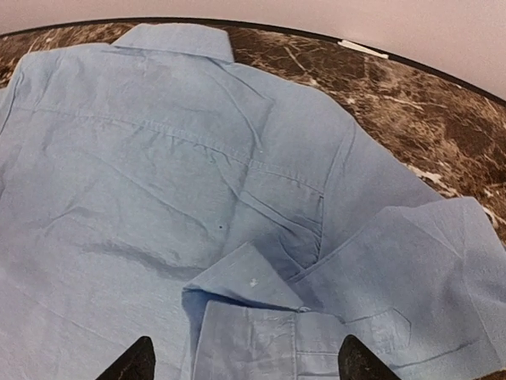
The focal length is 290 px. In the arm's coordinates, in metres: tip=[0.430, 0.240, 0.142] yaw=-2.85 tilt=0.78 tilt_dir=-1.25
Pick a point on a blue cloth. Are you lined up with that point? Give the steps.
Blue cloth: pixel (182, 197)
Going straight down, the gripper lands at: (252, 325)
Offset right in the picture ~ -0.057 m
Offset up in the picture ~ 0.102 m
Picture right, in the arm's axes = (cos(yaw), sin(yaw)) = (cos(-2.85), sin(-2.85)) = (-0.958, -0.287)
Picture up, in the arm's axes = (-sin(yaw), cos(yaw)) = (0.287, -0.958)
Move = offset right * picture right + offset up * picture up = -0.057 * (-0.958, -0.287) + 0.102 * (0.287, -0.958) = (0.084, -0.081) m
New position = tip + move = (0.430, 0.240) + (0.084, -0.081) = (0.514, 0.159) m
Distance to move = sqrt(0.084**2 + (-0.081)**2) = 0.117 m
Lined up (within 0.02 m)? 0.117 >= 0.02, so no
